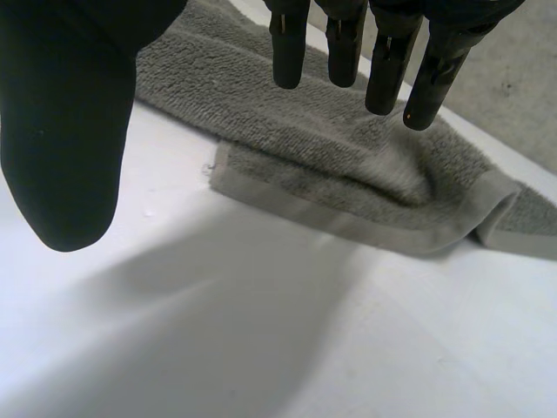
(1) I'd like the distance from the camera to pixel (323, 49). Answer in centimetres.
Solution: 63.1 centimetres
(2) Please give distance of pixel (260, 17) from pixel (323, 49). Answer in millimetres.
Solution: 128 millimetres
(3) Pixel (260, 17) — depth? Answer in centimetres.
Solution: 62.3 centimetres
